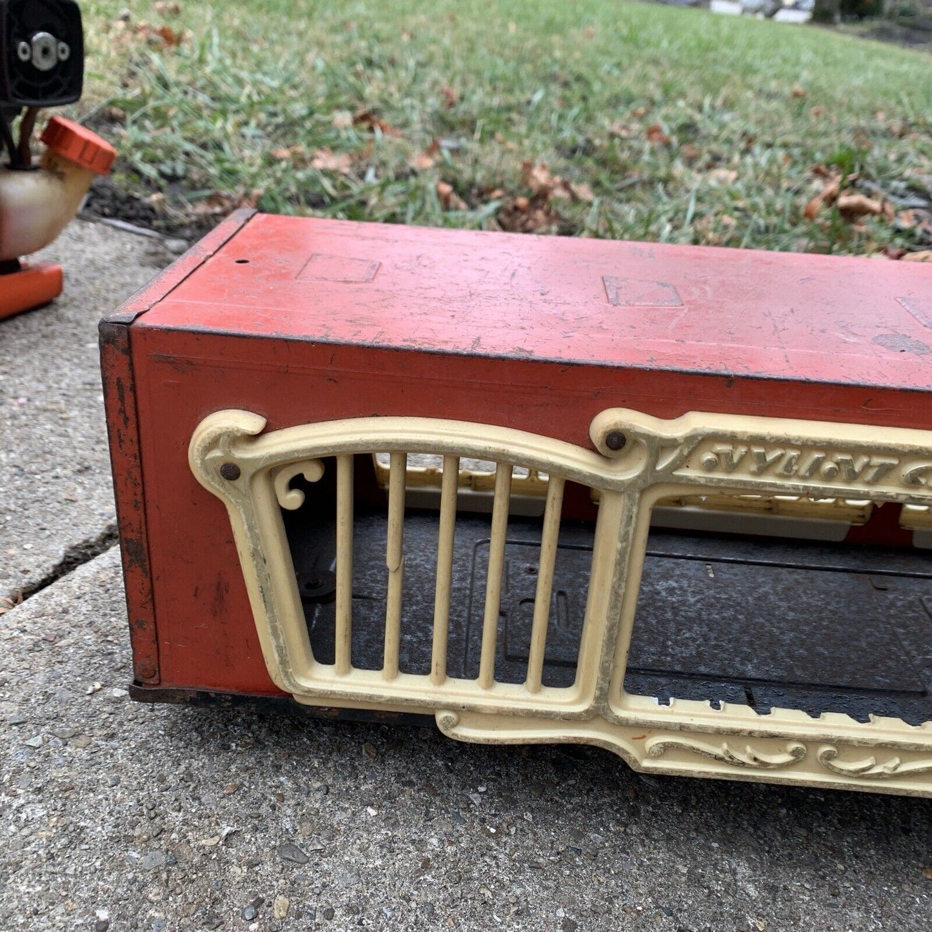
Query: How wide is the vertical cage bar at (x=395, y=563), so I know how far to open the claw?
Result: 0.6cm.
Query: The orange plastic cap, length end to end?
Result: 4.1cm.
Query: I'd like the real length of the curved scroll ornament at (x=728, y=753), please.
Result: 5.5cm.
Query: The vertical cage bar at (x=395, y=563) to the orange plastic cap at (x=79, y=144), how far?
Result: 38.4cm.
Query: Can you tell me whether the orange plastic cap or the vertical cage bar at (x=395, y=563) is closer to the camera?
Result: The vertical cage bar.
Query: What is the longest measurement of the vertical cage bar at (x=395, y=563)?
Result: 7.8cm.
